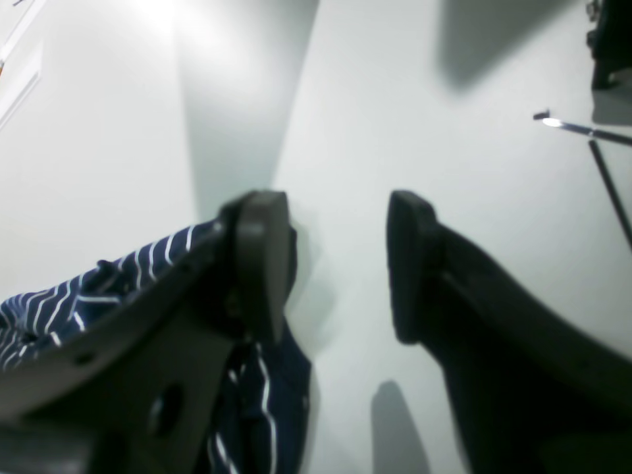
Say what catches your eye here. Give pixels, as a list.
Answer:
- shirt (42, 316)

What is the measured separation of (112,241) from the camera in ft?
1.195

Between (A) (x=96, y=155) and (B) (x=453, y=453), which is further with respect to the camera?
(A) (x=96, y=155)

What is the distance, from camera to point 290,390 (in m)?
0.211

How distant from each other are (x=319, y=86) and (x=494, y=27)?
0.377 feet

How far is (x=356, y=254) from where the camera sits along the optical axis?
21.5 cm

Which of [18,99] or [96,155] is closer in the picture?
[96,155]

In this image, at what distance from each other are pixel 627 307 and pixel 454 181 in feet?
0.310

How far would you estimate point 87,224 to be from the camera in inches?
15.72

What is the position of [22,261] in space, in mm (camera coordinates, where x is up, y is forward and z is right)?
(-31, 474, -372)

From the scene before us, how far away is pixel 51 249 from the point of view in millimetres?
436

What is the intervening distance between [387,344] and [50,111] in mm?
573

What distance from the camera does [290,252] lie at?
24.0cm

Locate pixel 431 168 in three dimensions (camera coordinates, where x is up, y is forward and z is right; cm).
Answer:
(3.8, 20.0, 6.5)

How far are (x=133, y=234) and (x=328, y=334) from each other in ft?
0.752

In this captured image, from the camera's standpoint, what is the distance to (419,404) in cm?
17.9

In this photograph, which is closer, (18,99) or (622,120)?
(622,120)

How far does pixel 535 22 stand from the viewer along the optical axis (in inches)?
7.24
